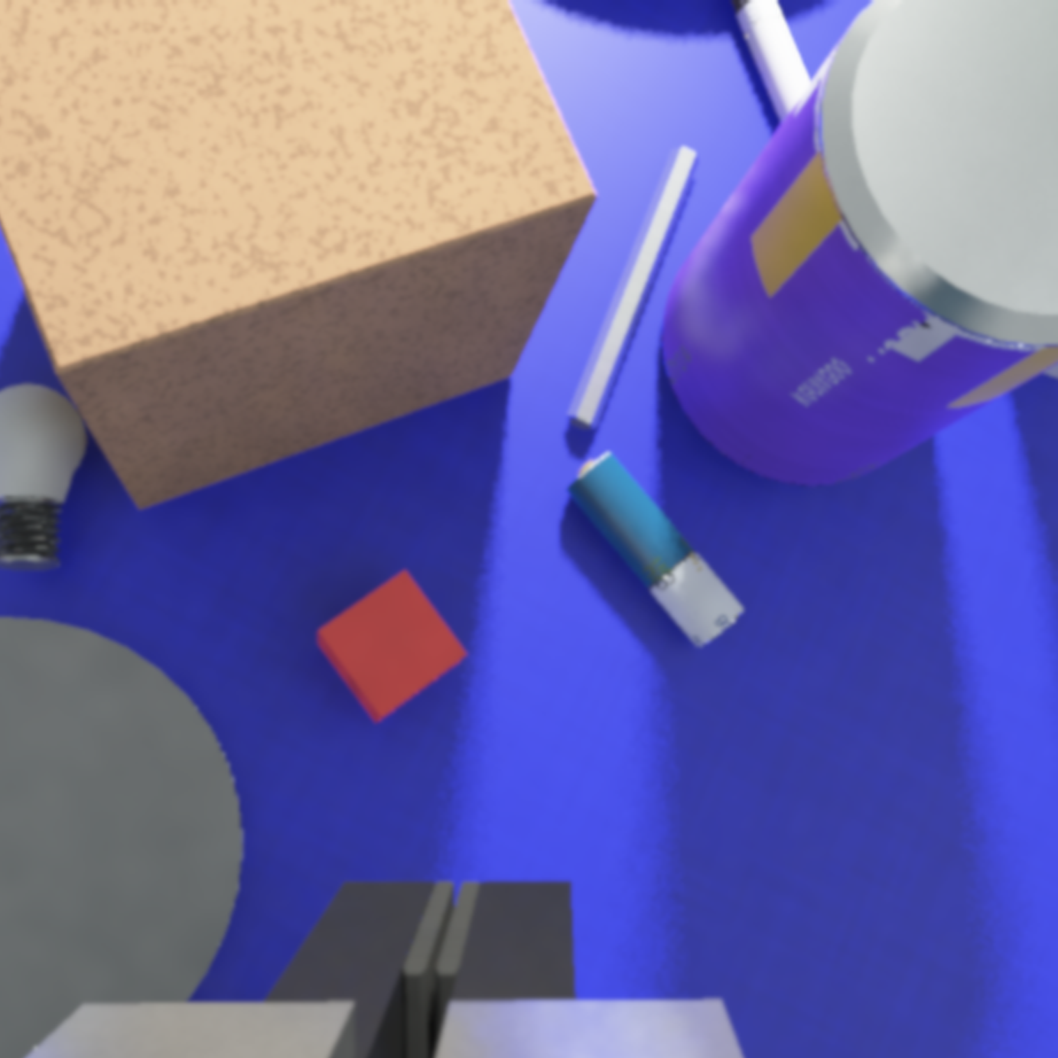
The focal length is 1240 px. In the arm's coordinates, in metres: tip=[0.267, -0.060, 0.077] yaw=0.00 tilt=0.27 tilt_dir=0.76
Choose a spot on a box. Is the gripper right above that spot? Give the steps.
Box: pixel (265, 209)
Spot straight below the gripper: (389, 876)
Gap right in the picture ~ -0.028 m
Gap up in the picture ~ 0.113 m
Picture right, in the arm's axes = (cos(yaw), sin(yaw)) = (cos(0.00), sin(0.00)) = (1.000, 0.000)
Picture up, in the arm's axes = (-sin(yaw), cos(yaw)) = (0.000, 1.000)
Move = gap right * picture right + gap up * picture up = -0.028 * (1.000, 0.000) + 0.113 * (0.000, 1.000) = (-0.028, 0.113) m
Goal = tip + move = (0.267, -0.060) + (-0.028, 0.113) = (0.239, 0.053) m
Distance to move = sqrt((-0.028)**2 + 0.113**2) = 0.116 m
Lined up (within 0.02 m)? 0.116 >= 0.02, so no
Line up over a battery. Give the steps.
Battery: pixel (655, 549)
Spot straight below the gripper: (389, 876)
Gap right in the picture ~ 0.061 m
Gap up in the picture ~ 0.074 m
Picture right, in the arm's axes = (cos(yaw), sin(yaw)) = (cos(0.00), sin(0.00)) = (1.000, 0.000)
Picture up, in the arm's axes = (-sin(yaw), cos(yaw)) = (0.000, 1.000)
Move = gap right * picture right + gap up * picture up = 0.061 * (1.000, 0.000) + 0.074 * (0.000, 1.000) = (0.061, 0.074) m
Goal = tip + move = (0.267, -0.060) + (0.061, 0.074) = (0.328, 0.014) m
Distance to move = sqrt(0.061**2 + 0.074**2) = 0.096 m
Lined up before moving (within 0.02 m)? 0.096 >= 0.02, so no
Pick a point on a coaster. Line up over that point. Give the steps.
Coaster: pixel (8, 850)
Spot straight below the gripper: (389, 876)
Gap right in the picture ~ -0.081 m
Gap up in the picture ~ 0.007 m
Picture right, in the arm's axes = (cos(yaw), sin(yaw)) = (cos(0.00), sin(0.00)) = (1.000, 0.000)
Picture up, in the arm's axes = (-sin(yaw), cos(yaw)) = (0.000, 1.000)
Move = gap right * picture right + gap up * picture up = -0.081 * (1.000, 0.000) + 0.007 * (0.000, 1.000) = (-0.081, 0.007) m
Goal = tip + move = (0.267, -0.060) + (-0.081, 0.007) = (0.186, -0.053) m
Distance to move = sqrt((-0.081)**2 + 0.007**2) = 0.081 m
Lined up before moving (within 0.02 m)? 0.081 >= 0.02, so no
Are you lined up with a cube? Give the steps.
Cube: pixel (391, 646)
Spot straight below the gripper: (389, 876)
Gap right in the picture ~ -0.002 m
Gap up in the picture ~ 0.049 m
Picture right, in the arm's axes = (cos(yaw), sin(yaw)) = (cos(0.00), sin(0.00)) = (1.000, 0.000)
Picture up, in the arm's axes = (-sin(yaw), cos(yaw)) = (0.000, 1.000)
Move = gap right * picture right + gap up * picture up = -0.002 * (1.000, 0.000) + 0.049 * (0.000, 1.000) = (-0.002, 0.049) m
Goal = tip + move = (0.267, -0.060) + (-0.002, 0.049) = (0.265, -0.011) m
Distance to move = sqrt((-0.002)**2 + 0.049**2) = 0.049 m
Lined up (within 0.02 m)? 0.049 >= 0.02, so no
